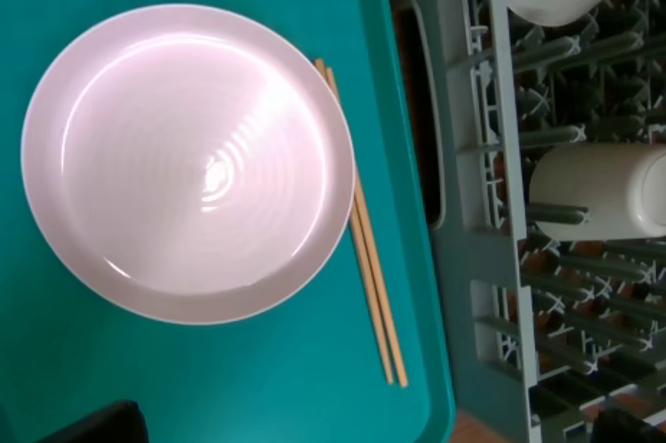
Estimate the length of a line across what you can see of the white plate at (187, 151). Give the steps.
Physical span ≈ 18.6 cm
Edge pixels: (22, 164), (353, 164)
Span in the image = 353 - 22 = 331 px
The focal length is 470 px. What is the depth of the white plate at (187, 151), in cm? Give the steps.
Depth = focal length · physical span / span in the image = 470 · 18.6 / 331 = 26.4 cm
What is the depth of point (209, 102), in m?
0.287
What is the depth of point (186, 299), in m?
0.294
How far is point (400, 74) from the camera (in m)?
0.319
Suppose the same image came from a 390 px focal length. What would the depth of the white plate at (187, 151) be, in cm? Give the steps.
Depth = focal length · physical span / span in the image = 390 · 18.6 / 331 = 21.9 cm
